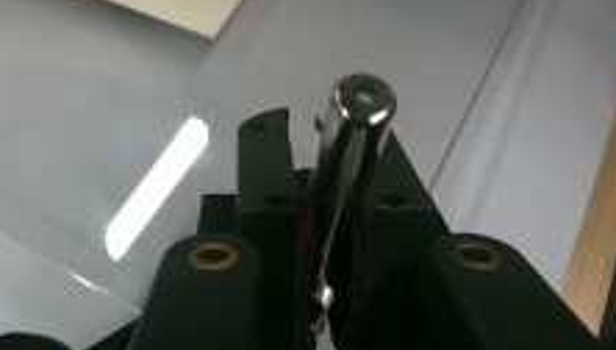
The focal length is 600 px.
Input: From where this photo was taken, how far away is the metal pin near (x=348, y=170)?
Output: 3.2in
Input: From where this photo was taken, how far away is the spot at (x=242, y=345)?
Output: 2.3in
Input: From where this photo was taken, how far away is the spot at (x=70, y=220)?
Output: 5.3in
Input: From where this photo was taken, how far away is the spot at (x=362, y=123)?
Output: 3.0in
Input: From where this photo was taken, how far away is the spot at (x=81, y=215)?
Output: 5.3in
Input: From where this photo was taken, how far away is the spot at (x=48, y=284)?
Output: 5.0in
